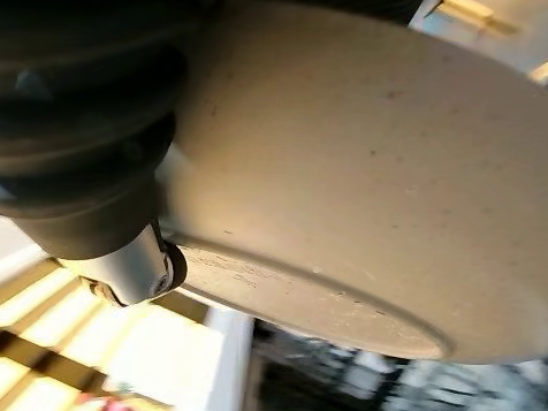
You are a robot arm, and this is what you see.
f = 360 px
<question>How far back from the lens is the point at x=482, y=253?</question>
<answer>About 9.8 centimeters.</answer>
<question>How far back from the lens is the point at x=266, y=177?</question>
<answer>About 8.8 centimeters.</answer>
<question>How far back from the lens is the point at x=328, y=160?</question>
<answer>About 8.3 centimeters.</answer>
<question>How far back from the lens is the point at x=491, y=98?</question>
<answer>About 7.3 centimeters.</answer>
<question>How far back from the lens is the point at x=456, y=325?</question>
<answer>About 12.6 centimeters.</answer>
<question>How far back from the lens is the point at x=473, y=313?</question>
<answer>About 12.3 centimeters.</answer>
